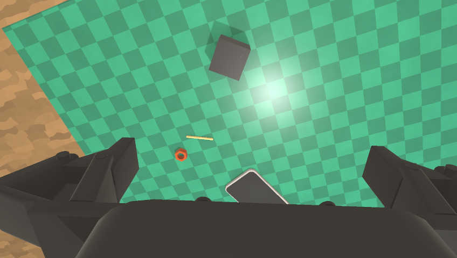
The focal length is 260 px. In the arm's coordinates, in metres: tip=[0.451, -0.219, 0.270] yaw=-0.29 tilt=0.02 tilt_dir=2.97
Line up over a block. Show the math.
Block: at (229, 57)
Going straight down, the gripper lands at: (244, 57)
Gap right in the image: about -0.020 m
Gap up in the image: about -0.001 m
Image right, in the arm's axes = (cos(yaw), sin(yaw)) = (cos(-0.29), sin(-0.29)) = (0.958, -0.286)
Image up, in the arm's axes = (-sin(yaw), cos(yaw)) = (0.286, 0.958)
Move = gap right * image right + gap up * image up = -0.020 * (0.958, -0.286) + (-0.001) * (0.286, 0.958) = (-0.019, 0.005) m
Goal = tip + move = (0.451, -0.219) + (-0.019, 0.005) = (0.432, -0.214) m
Length of the move = sqrt((-0.019)^2 + 0.005^2) = 0.01965 m
Lined up already (within 0.02 m)? 0.01965 < 0.02, so yes
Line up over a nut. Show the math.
Nut: at (179, 157)
Going straight down, the gripper lands at: (244, 57)
Gap right in the image: about -0.106 m
Gap up in the image: about -0.185 m
Image right, in the arm's axes = (cos(yaw), sin(yaw)) = (cos(-0.29), sin(-0.29)) = (0.958, -0.286)
Image up, in the arm's axes = (-sin(yaw), cos(yaw)) = (0.286, 0.958)
Move = gap right * image right + gap up * image up = -0.106 * (0.958, -0.286) + (-0.185) * (0.286, 0.958) = (-0.154, -0.147) m
Goal = tip + move = (0.451, -0.219) + (-0.154, -0.147) = (0.297, -0.366) m
Length of the move = sqrt((-0.154)^2 + (-0.147)^2) = 0.213 m
Lined up already (within 0.02 m)? 0.213 >= 0.02, so no
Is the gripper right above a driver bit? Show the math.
Driver bit: at (199, 137)
Going straight down, the gripper lands at: (244, 57)
Gap right in the image: about -0.069 m
Gap up in the image: about -0.145 m
Image right, in the arm's axes = (cos(yaw), sin(yaw)) = (cos(-0.29), sin(-0.29)) = (0.958, -0.286)
Image up, in the arm's axes = (-sin(yaw), cos(yaw)) = (0.286, 0.958)
Move = gap right * image right + gap up * image up = -0.069 * (0.958, -0.286) + (-0.145) * (0.286, 0.958) = (-0.108, -0.119) m
Goal = tip + move = (0.451, -0.219) + (-0.108, -0.119) = (0.343, -0.338) m
Length of the move = sqrt((-0.108)^2 + (-0.119)^2) = 0.161 m
Lined up (within 0.02 m)? 0.161 >= 0.02, so no
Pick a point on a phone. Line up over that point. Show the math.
Phone: at (253, 189)
Going straight down, the gripper lands at: (244, 57)
Gap right in the image: about 0.030 m
Gap up in the image: about -0.247 m
Image right, in the arm's axes = (cos(yaw), sin(yaw)) = (cos(-0.29), sin(-0.29)) = (0.958, -0.286)
Image up, in the arm's axes = (-sin(yaw), cos(yaw)) = (0.286, 0.958)
Move = gap right * image right + gap up * image up = 0.030 * (0.958, -0.286) + (-0.247) * (0.286, 0.958) = (-0.042, -0.245) m
Goal = tip + move = (0.451, -0.219) + (-0.042, -0.245) = (0.409, -0.464) m
Length of the move = sqrt((-0.042)^2 + (-0.245)^2) = 0.249 m
Lined up already (within 0.02 m)? 0.249 >= 0.02, so no
